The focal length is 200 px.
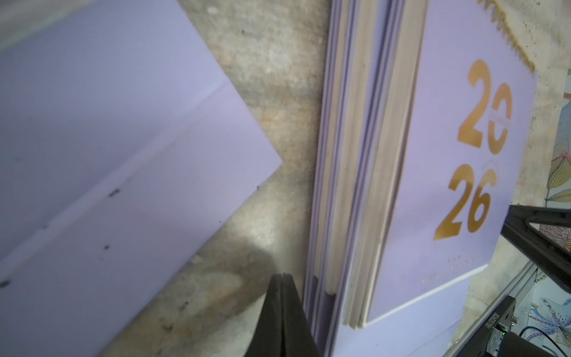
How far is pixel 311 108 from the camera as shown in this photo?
0.323 feet

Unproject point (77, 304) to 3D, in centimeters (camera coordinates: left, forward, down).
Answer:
(6.5, 6.3, 3.8)

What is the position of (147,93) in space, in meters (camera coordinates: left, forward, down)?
(0.042, 0.063, -0.024)

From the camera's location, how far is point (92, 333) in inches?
2.60

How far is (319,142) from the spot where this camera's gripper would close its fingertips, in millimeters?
68

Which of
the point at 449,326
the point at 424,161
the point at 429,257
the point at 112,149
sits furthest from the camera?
the point at 449,326

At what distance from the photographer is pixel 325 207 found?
9.4 cm

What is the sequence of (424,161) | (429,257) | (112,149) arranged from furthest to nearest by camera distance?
(429,257), (424,161), (112,149)

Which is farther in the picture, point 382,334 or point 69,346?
point 382,334

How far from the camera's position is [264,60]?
84mm

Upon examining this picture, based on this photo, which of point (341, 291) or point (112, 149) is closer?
point (112, 149)

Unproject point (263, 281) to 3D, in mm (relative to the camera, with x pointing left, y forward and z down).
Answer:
(9, 98, 49)

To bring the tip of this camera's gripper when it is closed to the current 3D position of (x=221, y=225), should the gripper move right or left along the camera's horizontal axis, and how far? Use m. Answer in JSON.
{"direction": "left", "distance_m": 0.025}

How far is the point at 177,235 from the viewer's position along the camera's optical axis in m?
0.07

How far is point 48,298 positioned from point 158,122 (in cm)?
5.8

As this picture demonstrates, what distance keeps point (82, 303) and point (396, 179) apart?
11.5 centimetres

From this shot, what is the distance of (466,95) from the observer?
0.297 ft

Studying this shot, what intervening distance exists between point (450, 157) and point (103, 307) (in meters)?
0.15

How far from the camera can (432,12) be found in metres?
0.07

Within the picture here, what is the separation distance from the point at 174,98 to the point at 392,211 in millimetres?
89

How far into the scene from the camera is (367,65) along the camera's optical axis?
0.08 meters

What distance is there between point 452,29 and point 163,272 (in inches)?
5.51

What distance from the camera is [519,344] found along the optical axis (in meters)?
0.28

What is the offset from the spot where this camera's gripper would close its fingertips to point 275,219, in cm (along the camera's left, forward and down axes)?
(0.4, 0.1, -3.0)

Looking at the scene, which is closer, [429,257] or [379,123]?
[379,123]

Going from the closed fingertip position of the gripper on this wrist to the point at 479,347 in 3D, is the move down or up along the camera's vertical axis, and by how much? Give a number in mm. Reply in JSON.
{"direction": "down", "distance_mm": 181}

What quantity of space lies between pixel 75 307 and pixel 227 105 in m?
0.08
